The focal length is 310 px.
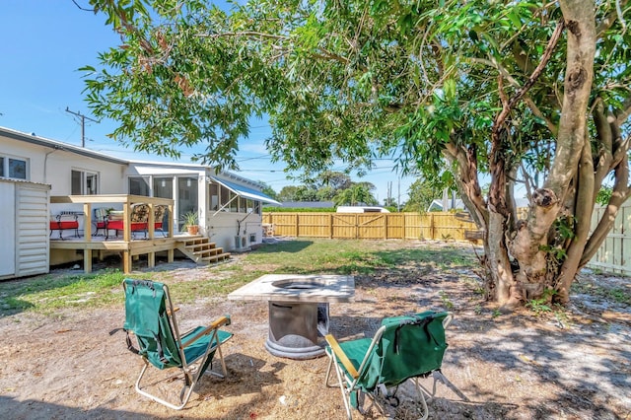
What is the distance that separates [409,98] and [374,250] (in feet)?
29.5

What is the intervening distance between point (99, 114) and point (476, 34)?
4875 mm

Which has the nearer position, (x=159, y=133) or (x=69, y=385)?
(x=69, y=385)

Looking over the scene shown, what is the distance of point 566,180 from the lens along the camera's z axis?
425cm

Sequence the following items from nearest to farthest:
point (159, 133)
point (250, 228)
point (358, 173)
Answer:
point (159, 133) → point (358, 173) → point (250, 228)

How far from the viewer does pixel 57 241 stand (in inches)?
332

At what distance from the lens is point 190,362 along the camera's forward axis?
258cm

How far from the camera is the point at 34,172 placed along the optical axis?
29.1 feet

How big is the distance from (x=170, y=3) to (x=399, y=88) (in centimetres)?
382

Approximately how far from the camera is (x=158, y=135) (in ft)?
14.9

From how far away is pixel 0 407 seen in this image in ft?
8.40

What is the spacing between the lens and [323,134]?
701cm

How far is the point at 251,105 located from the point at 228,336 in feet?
12.4

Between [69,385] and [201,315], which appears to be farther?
[201,315]

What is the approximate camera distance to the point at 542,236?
15.0 ft

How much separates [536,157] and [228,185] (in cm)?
965

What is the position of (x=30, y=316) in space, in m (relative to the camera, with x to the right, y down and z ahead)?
(-4.36, 1.64, 4.75)

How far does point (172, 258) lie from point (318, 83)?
7.53 m

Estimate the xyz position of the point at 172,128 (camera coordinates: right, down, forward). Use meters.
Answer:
(-1.84, -1.04, 3.98)

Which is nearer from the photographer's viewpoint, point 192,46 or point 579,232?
point 192,46

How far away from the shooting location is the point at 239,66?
4.47 metres

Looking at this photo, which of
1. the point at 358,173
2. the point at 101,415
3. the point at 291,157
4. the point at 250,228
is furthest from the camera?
the point at 250,228

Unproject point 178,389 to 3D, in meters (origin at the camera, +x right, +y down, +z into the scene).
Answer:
(-1.25, 1.65, 2.86)
